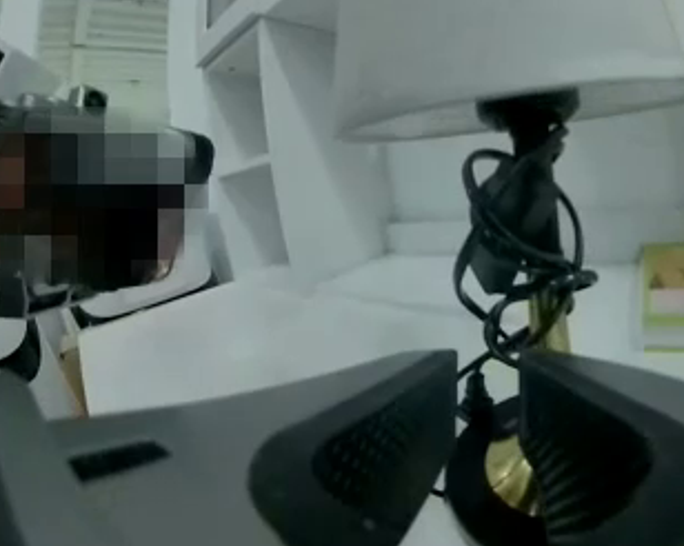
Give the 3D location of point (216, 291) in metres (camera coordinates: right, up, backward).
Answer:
(-0.276, -0.046, -0.789)

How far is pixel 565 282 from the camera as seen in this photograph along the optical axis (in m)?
0.120

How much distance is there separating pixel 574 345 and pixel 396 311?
24.2 centimetres

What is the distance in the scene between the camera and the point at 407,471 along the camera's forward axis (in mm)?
96

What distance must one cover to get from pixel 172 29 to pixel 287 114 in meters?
1.726

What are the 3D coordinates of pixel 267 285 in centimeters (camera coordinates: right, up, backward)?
(-15.6, -2.7, -75.5)

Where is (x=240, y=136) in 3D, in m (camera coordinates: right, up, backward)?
(-0.254, 0.308, -0.788)

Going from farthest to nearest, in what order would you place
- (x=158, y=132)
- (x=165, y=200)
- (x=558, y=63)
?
(x=165, y=200)
(x=158, y=132)
(x=558, y=63)

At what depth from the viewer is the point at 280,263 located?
0.889 m

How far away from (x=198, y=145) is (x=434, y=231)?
55.5 centimetres

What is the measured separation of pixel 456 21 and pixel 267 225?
0.829m

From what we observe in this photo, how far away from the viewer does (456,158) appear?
1.886ft

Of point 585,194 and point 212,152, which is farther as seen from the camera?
point 585,194

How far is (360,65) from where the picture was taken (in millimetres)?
79

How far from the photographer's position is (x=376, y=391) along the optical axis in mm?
90

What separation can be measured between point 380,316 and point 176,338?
332 mm

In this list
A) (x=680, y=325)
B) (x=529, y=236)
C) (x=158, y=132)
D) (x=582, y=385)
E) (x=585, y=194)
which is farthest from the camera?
(x=585, y=194)

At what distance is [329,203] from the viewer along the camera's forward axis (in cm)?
65.1

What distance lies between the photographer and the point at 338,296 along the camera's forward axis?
589mm

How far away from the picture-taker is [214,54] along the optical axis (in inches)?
25.66

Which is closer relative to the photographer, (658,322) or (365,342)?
(658,322)

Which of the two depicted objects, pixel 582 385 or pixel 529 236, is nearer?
pixel 582 385

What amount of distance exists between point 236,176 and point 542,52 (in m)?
0.801
